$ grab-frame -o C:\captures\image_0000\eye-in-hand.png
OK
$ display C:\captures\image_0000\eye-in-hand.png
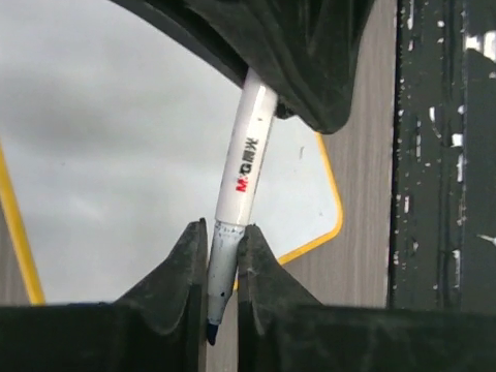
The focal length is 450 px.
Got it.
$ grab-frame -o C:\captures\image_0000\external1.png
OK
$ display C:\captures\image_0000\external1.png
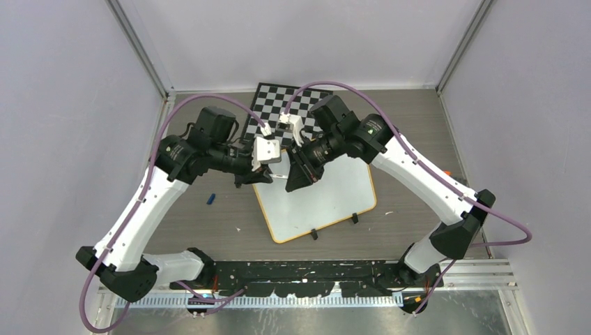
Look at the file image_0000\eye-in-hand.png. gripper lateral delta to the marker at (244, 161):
0.3 inches to the right
